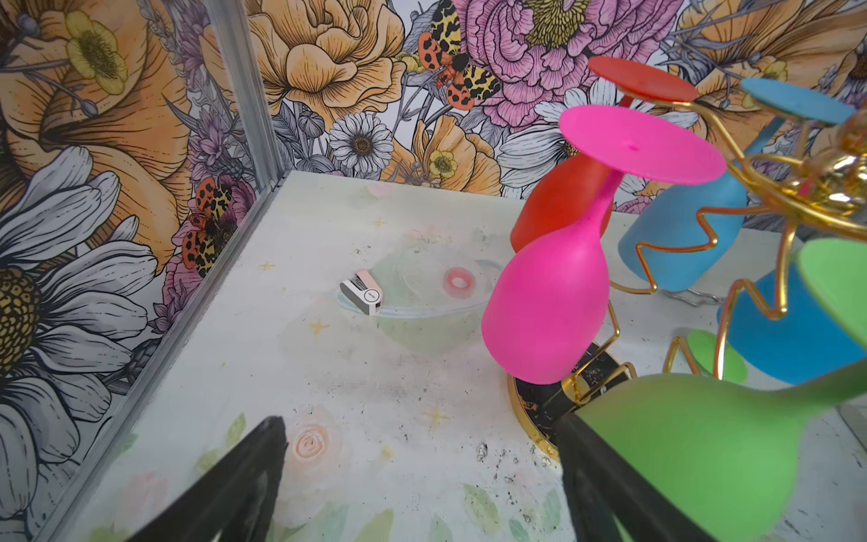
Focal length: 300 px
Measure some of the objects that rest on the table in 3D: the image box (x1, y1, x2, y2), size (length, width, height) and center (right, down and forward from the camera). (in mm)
small white stapler: [340, 270, 382, 316]; [60, 41, 27]; [-96, 33, 429] mm

